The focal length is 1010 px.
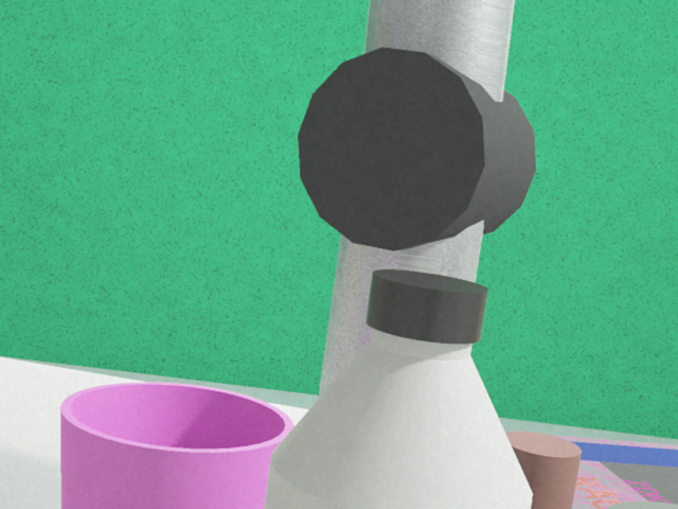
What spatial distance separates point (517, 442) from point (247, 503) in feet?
0.796

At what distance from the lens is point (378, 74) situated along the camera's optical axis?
0.407 m

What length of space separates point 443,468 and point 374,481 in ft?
0.055

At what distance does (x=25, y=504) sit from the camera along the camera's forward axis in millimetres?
506

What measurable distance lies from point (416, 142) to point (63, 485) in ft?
0.604

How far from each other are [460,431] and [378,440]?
0.066 feet

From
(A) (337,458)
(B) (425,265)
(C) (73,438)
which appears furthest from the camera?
(B) (425,265)

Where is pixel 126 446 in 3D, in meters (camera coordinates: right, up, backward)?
(-0.062, -0.056, -0.299)

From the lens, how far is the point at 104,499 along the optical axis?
305mm

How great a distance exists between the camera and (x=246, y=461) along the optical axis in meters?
0.309

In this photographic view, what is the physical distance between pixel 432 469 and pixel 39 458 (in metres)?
0.388

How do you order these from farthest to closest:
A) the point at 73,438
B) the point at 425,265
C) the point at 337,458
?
the point at 425,265 → the point at 73,438 → the point at 337,458

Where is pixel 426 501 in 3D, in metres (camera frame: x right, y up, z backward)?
(0.020, -0.057, -0.233)

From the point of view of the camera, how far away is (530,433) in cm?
54.5

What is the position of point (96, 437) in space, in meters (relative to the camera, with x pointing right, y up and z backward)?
(-0.072, -0.054, -0.303)

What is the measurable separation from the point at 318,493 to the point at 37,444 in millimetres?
395

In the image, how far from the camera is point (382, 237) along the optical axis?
1.346 ft

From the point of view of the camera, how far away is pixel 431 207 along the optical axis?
0.401 m

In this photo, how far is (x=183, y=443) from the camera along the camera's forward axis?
0.370 meters

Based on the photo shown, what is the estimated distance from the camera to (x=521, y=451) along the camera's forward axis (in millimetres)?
511

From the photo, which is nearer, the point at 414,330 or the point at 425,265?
the point at 414,330

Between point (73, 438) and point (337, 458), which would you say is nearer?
point (337, 458)
